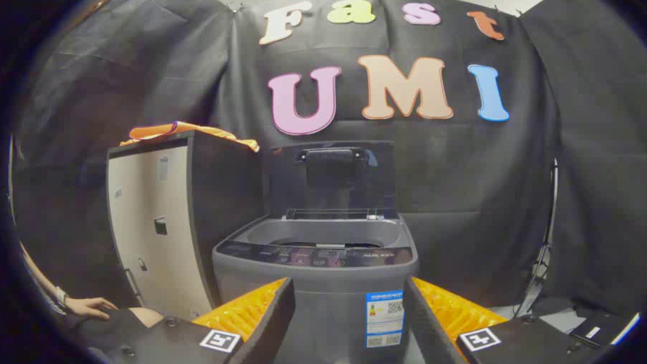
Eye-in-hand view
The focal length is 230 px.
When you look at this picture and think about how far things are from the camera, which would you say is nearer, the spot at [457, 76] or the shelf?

This photo doesn't show any shelf.

the spot at [364, 337] or the spot at [189, 247] nearer to camera

The spot at [364, 337]

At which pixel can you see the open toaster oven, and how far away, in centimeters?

No open toaster oven in view, so I can't say.

How far into the scene is the tall cabinet, counting from the camera?

39.0cm

